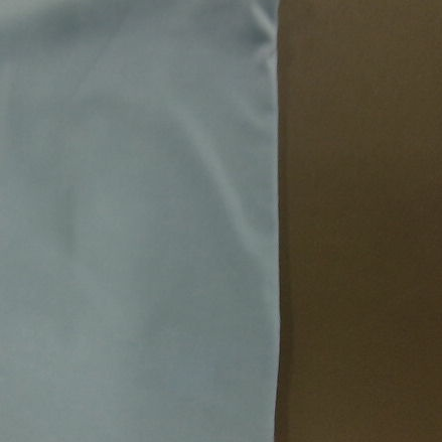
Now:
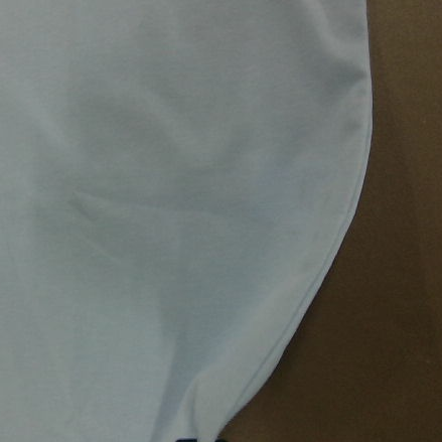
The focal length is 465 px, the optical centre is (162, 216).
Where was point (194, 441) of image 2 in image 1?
out of view
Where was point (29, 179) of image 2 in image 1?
out of view
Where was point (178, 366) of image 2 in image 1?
out of view
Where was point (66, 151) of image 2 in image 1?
out of view
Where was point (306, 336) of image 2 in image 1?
out of view
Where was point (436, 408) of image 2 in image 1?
out of view
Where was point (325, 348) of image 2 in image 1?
out of view
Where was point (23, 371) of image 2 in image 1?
out of view
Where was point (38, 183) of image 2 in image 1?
out of view
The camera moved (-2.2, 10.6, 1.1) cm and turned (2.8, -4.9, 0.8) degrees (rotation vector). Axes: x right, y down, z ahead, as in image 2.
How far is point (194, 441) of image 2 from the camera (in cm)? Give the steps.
In image 1: out of view, so can't triangulate
Estimated depth ≈ 16.4 cm
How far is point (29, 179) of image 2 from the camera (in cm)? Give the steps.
In image 1: out of view, so can't triangulate
Estimated depth ≈ 24.0 cm
